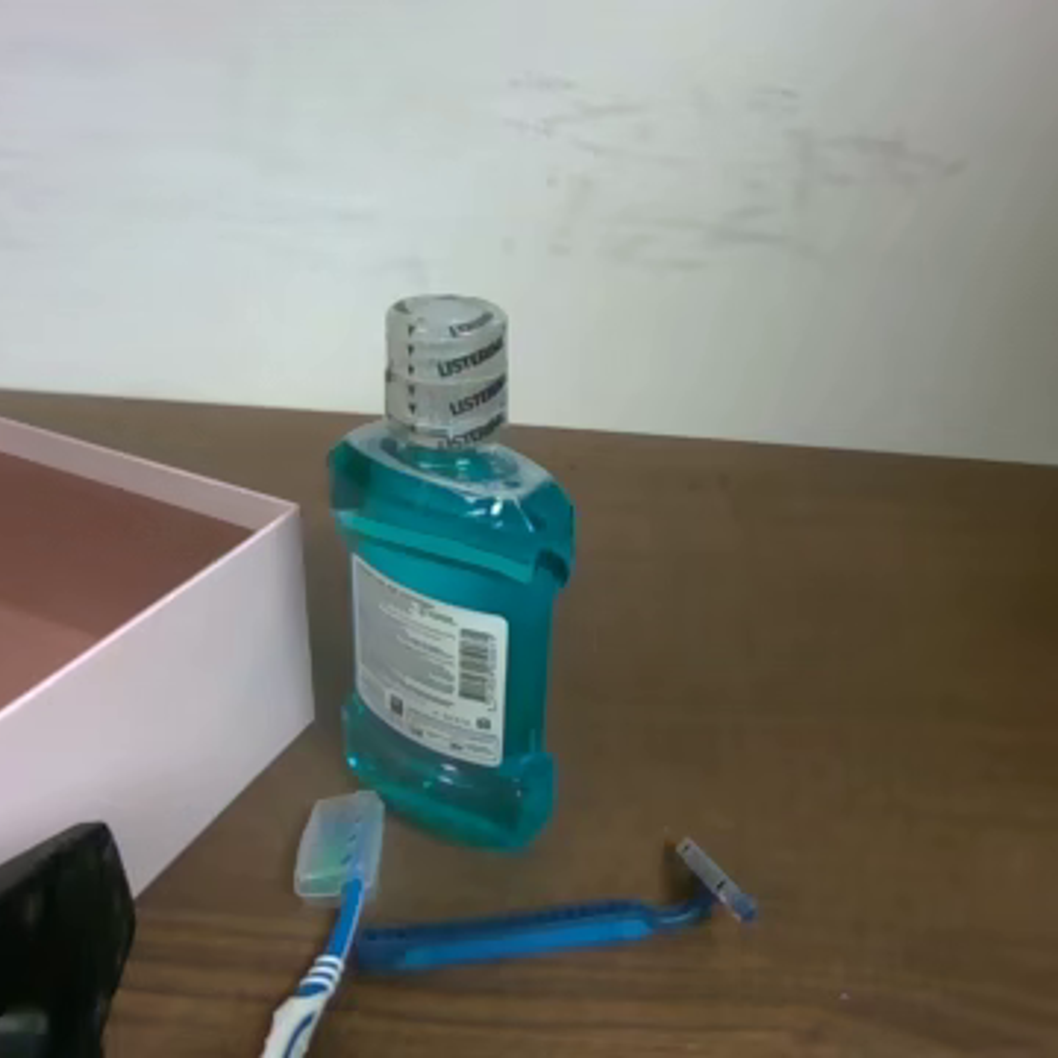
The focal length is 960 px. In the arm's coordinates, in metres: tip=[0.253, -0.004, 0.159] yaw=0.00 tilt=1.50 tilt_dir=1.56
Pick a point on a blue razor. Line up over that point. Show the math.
Blue razor: at (395, 950)
Going straight down, the gripper lands: below the picture
Offset right in the picture ≈ -0.041 m
Offset up in the picture ≈ 0.112 m
Picture right, in the arm's axes = (cos(yaw), sin(yaw)) = (cos(0.00), sin(0.00)) = (1.000, 0.000)
Picture up, in the arm's axes = (-sin(yaw), cos(yaw)) = (0.000, 1.000)
Move = offset right · picture right + offset up · picture up = -0.041 · (1.000, 0.000) + 0.112 · (0.000, 1.000) = (-0.041, 0.112) m
New position = tip + move = (0.253, -0.004) + (-0.041, 0.112) = (0.212, 0.108) m
Length of the move = √((-0.041)² + 0.112²) = 0.119 m
Already lined up (within 0.02 m)? 0.119 ≥ 0.02, so no
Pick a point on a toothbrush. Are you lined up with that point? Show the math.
Toothbrush: at (342, 841)
Going straight down, the gripper lands: below the picture
Offset right in the picture ≈ -0.064 m
Offset up in the picture ≈ 0.149 m
Picture right, in the arm's axes = (cos(yaw), sin(yaw)) = (cos(0.00), sin(0.00)) = (1.000, 0.000)
Picture up, in the arm's axes = (-sin(yaw), cos(yaw)) = (0.000, 1.000)
Move = offset right · picture right + offset up · picture up = -0.064 · (1.000, 0.000) + 0.149 · (0.000, 1.000) = (-0.064, 0.149) m
New position = tip + move = (0.253, -0.004) + (-0.064, 0.149) = (0.189, 0.145) m
Length of the move = √((-0.064)² + 0.149²) = 0.162 m
Lined up (within 0.02 m)? 0.162 ≥ 0.02, so no
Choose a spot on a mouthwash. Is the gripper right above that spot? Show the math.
Mouthwash: at (454, 512)
Going straight down, the gripper lands: below the picture
Offset right in the picture ≈ -0.032 m
Offset up in the picture ≈ 0.157 m
Picture right, in the arm's axes = (cos(yaw), sin(yaw)) = (cos(0.00), sin(0.00)) = (1.000, 0.000)
Picture up, in the arm's axes = (-sin(yaw), cos(yaw)) = (0.000, 1.000)
Move = offset right · picture right + offset up · picture up = -0.032 · (1.000, 0.000) + 0.157 · (0.000, 1.000) = (-0.032, 0.157) m
New position = tip + move = (0.253, -0.004) + (-0.032, 0.157) = (0.221, 0.153) m
Length of the move = √((-0.032)² + 0.157²) = 0.160 m
Lined up (within 0.02 m)? 0.160 ≥ 0.02, so no
